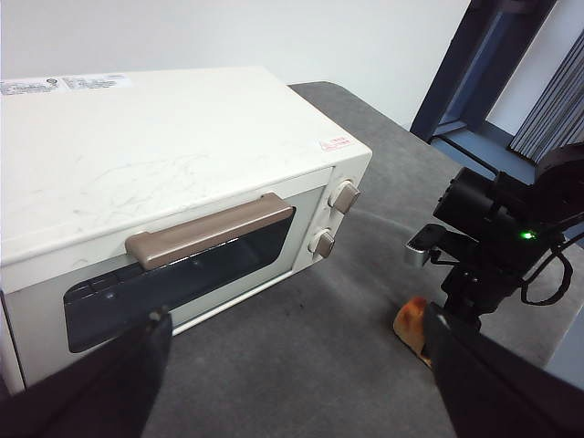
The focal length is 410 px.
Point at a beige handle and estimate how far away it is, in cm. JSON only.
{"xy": [159, 248], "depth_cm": 28.0}
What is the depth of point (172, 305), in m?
0.39
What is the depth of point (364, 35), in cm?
114.9
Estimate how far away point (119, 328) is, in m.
0.35
